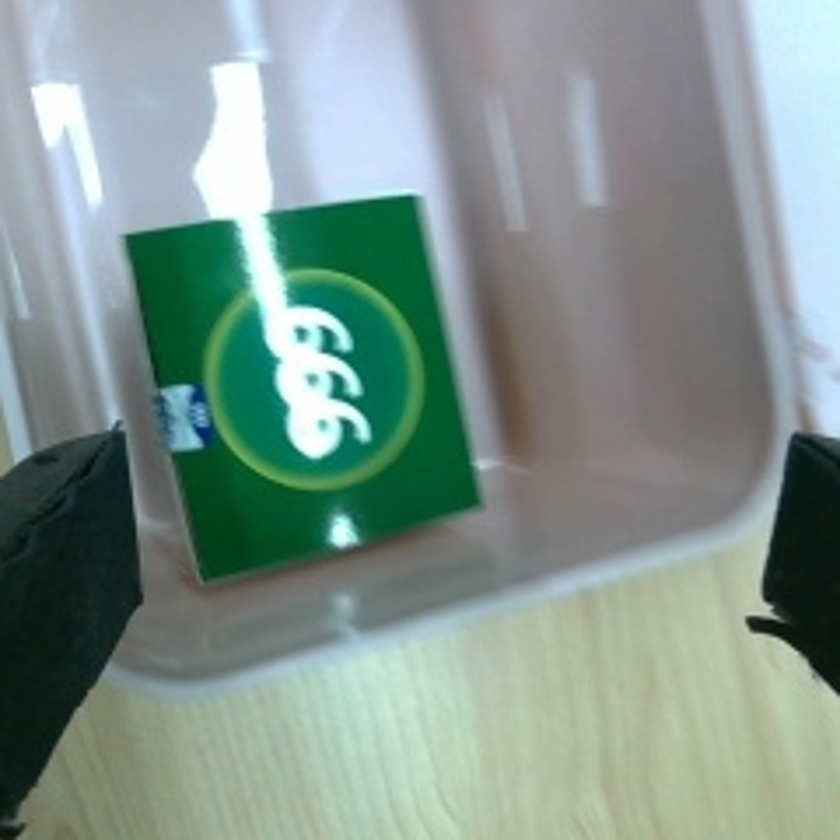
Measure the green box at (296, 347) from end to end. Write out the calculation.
Real size ~ 8.2 cm
Edge pixels: (268, 213), (338, 546)
Size in pixels = sqrt((338 - 268)**2 + (546 - 213)**2) = 340 px
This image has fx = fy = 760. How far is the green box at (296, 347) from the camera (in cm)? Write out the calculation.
Distance from the camera = focal length * real size / size in pixels = 760 * 8.2 / 340 = 18.3 cm
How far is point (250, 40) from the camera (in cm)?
25.5
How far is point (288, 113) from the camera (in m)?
0.26
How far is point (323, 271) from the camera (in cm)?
18.6
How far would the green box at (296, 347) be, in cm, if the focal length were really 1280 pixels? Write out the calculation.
Distance from the camera = focal length * real size / size in pixels = 1280 * 8.2 / 340 = 30.9 cm
